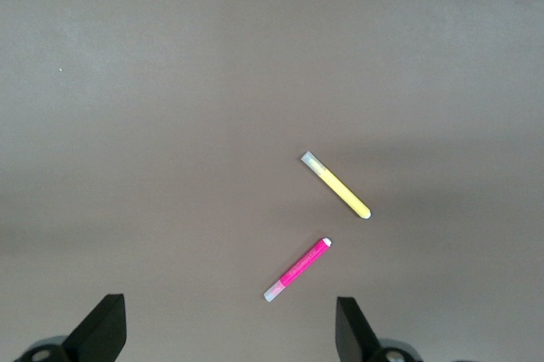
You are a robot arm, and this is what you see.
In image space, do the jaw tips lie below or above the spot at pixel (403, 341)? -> above
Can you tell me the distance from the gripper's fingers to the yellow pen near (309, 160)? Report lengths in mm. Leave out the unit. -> 353
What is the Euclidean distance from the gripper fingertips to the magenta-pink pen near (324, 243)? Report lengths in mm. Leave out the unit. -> 385
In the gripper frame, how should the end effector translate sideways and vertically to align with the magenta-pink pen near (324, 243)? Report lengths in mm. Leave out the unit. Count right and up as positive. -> (113, -84)
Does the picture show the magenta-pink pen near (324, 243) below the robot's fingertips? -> no
